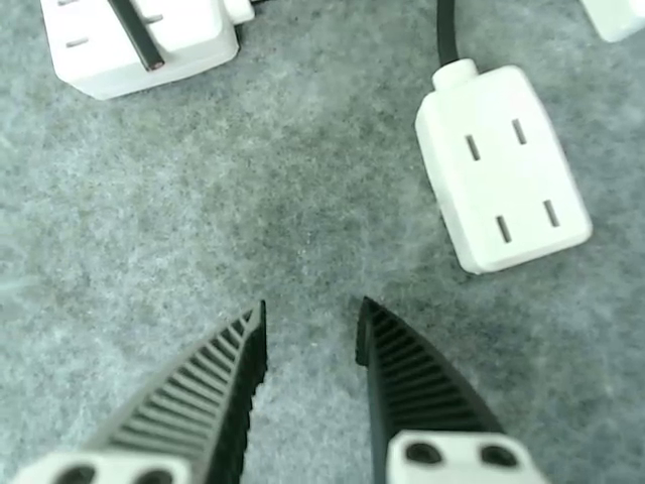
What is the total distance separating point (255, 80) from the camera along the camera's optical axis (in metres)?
0.145

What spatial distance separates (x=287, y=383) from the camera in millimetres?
146

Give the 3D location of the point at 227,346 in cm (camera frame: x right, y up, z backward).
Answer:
(-2.2, -2.4, -10.6)

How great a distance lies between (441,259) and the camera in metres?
0.139

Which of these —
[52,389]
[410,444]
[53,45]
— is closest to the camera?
[410,444]

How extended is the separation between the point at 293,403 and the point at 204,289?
4.7 centimetres

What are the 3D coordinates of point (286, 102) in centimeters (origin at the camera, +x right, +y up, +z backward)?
(-1.1, 4.4, -14.4)

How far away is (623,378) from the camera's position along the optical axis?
135 mm

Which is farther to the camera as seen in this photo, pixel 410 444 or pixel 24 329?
pixel 24 329

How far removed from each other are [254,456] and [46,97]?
0.448 feet

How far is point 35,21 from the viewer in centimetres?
15.2

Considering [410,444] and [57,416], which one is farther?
[57,416]

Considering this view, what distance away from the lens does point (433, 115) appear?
0.401ft

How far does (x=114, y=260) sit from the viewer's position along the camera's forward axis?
15.1 centimetres

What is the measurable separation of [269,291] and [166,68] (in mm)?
74

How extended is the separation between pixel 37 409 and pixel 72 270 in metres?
0.050

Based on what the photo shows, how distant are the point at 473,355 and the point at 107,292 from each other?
0.119 meters

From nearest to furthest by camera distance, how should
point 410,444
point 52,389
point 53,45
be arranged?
point 410,444 → point 53,45 → point 52,389

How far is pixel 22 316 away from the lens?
0.511 feet

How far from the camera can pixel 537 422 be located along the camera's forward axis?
0.138 metres

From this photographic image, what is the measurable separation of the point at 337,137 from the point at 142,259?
2.95 inches

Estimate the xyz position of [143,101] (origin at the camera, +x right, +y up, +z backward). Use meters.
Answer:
(-0.058, 0.046, -0.149)
